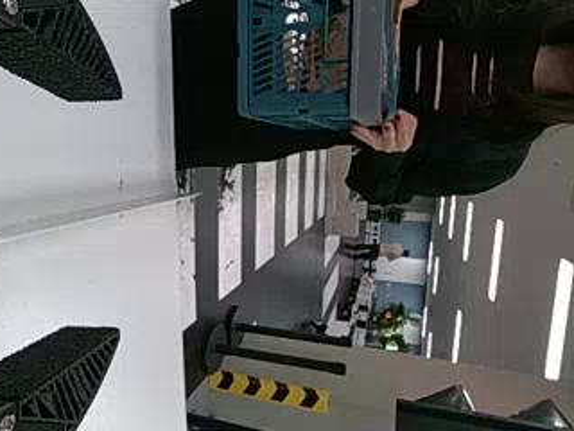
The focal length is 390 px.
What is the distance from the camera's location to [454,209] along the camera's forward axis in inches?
398.95

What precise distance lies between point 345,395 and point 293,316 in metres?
2.44

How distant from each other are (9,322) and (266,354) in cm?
225.2

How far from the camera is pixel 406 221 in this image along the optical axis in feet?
47.18

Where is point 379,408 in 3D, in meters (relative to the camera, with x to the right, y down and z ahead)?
(0.552, 1.164, 2.369)

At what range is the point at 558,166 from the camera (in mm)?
4074

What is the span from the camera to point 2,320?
357 mm

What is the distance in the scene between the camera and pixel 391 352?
3.12 meters

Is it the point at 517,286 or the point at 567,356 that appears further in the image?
the point at 517,286

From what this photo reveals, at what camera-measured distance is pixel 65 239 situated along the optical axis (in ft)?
1.39

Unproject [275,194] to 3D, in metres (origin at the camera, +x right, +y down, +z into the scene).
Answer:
(-0.121, -0.201, 3.789)

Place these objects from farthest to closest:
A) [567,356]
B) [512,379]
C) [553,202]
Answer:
[553,202], [567,356], [512,379]

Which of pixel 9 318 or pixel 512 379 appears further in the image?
pixel 512 379

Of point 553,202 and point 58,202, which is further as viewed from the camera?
point 553,202

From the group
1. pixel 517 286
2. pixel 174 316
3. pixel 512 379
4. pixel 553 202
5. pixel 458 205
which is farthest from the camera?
pixel 458 205

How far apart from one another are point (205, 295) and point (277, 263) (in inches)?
64.80

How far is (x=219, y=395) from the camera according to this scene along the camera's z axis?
2608 millimetres

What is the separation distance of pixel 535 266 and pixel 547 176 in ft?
3.34

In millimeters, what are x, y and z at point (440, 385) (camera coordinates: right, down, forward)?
(1034, 1151, 2682)

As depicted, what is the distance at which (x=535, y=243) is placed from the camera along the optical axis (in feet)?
15.02

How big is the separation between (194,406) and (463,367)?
1.97 metres

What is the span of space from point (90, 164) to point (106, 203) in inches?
2.22

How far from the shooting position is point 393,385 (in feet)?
8.67
